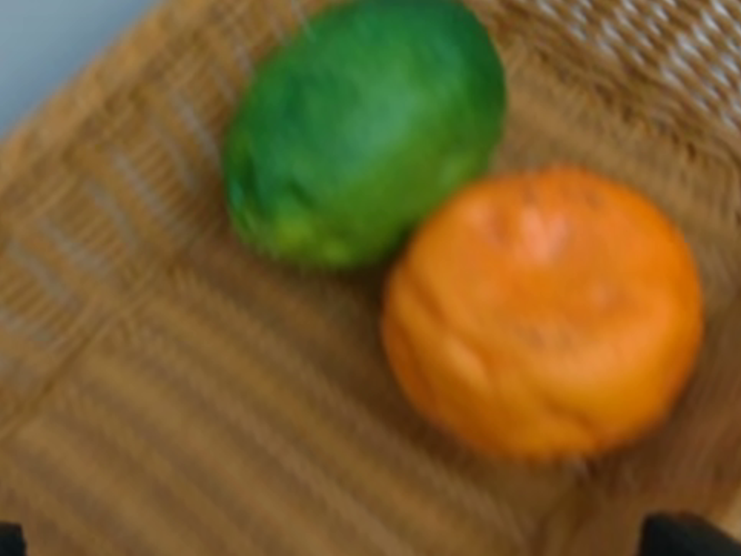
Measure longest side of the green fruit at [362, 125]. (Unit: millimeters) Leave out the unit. 79
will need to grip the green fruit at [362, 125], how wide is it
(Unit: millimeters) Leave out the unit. 55
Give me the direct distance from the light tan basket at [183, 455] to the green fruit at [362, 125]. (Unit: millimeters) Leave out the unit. 99
